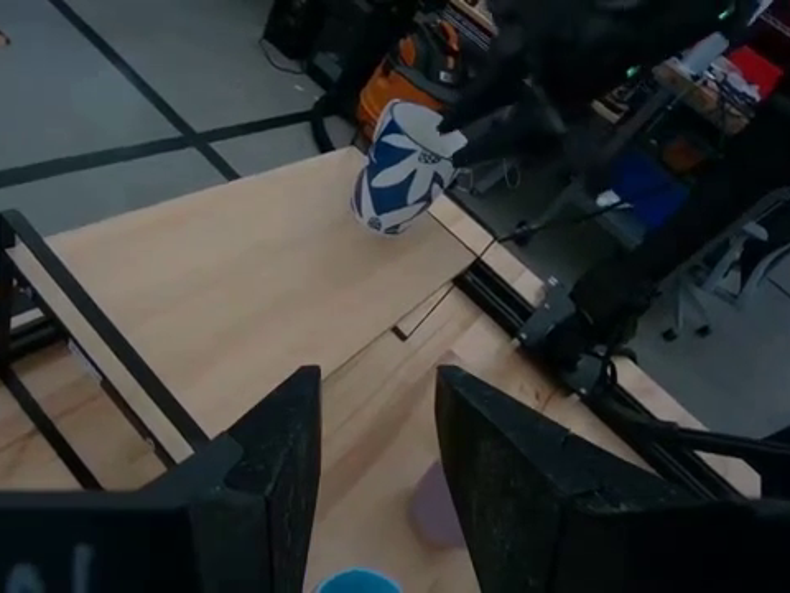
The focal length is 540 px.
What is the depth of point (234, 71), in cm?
265.7
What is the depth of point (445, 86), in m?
2.50
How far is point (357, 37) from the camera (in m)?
2.71
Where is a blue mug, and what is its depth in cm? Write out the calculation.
Pixel: (408, 172)
Edges: (385, 235), (430, 109)
Apparent span = √((430 - 385)² + (235 - 109)²) = 134 px
True span ≈ 12.6 cm
Distance from the camera = focal length · true span / apparent span = 540 · 12.6 / 134 = 50.8 cm
